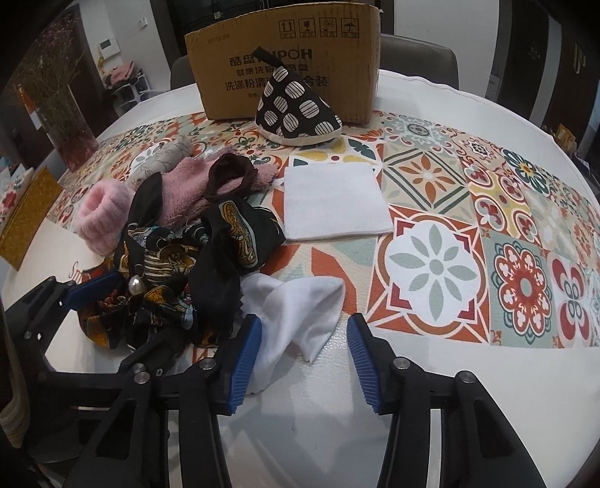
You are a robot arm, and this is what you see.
- the small white cloth at column 328, row 200 span across: 8 centimetres
- sensor-to-small white cloth at column 328, row 200 distance: 17 centimetres
